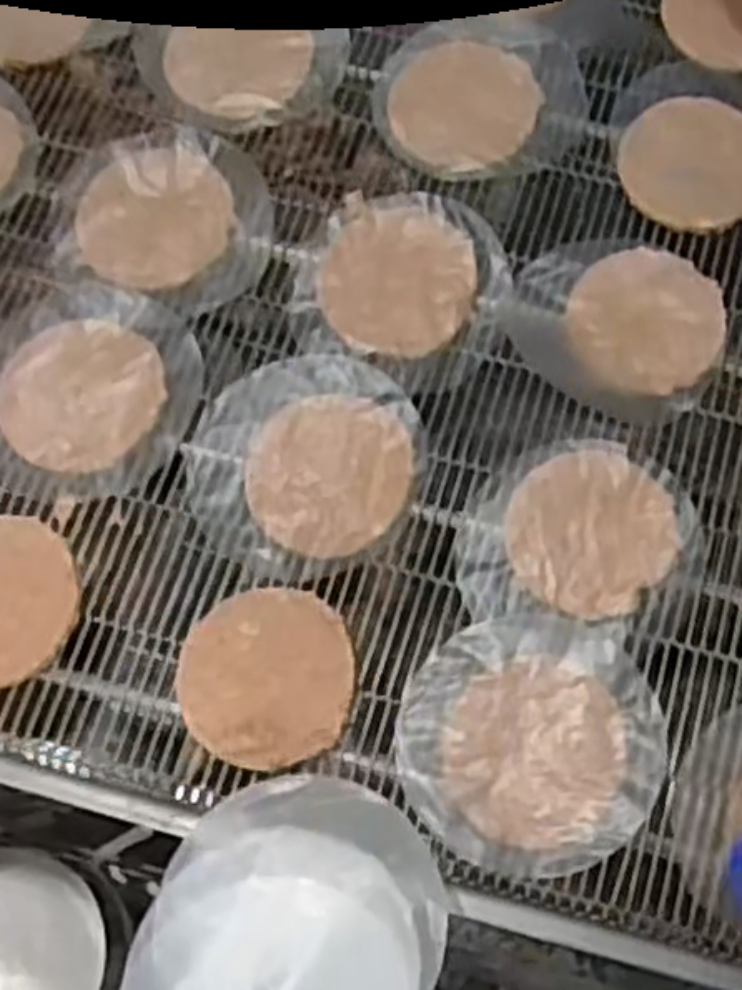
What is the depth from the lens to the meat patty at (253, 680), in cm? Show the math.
Edges: (269, 587), (269, 774)
True size across the line of sight ≈ 8.9 cm
Size in the image = 774 - 587 = 187 px
Focal length ≈ 1100 px
Depth = focal length × true size / size in the image = 1100 × 8.9 / 187 = 52.4 cm
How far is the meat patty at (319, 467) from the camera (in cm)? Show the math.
Edges: (242, 474), (416, 474)
True size across the line of sight ≈ 8.9 cm
Size in the image = 416 - 242 = 174 px
Depth = focal length × true size / size in the image = 1100 × 8.9 / 174 = 56.3 cm
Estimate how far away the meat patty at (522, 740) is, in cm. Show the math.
Edges: (537, 654), (537, 852)
True size across the line of sight ≈ 9.3 cm
Size in the image = 852 - 654 = 198 px
Depth = focal length × true size / size in the image = 1100 × 9.3 / 198 = 51.7 cm
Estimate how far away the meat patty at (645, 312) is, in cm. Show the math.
Edges: (563, 321), (727, 321)
True size across the line of sight ≈ 8.9 cm
Size in the image = 727 - 563 = 164 px
Depth = focal length × true size / size in the image = 1100 × 8.9 / 164 = 59.7 cm
